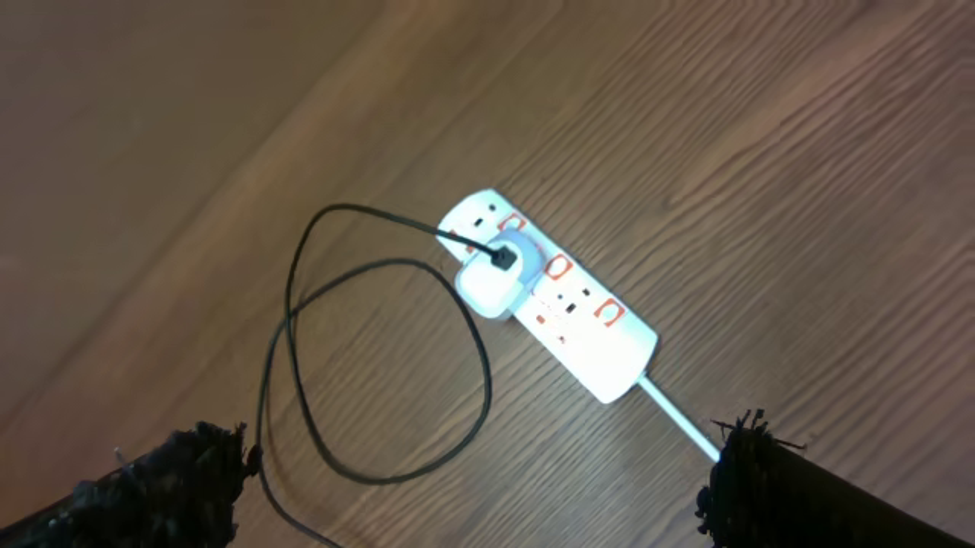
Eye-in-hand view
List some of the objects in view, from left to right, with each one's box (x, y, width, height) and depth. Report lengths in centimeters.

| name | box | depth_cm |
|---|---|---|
| white power strip | [437, 189, 282, 272] | 37.4 |
| white usb charger | [456, 228, 88, 92] | 37.5 |

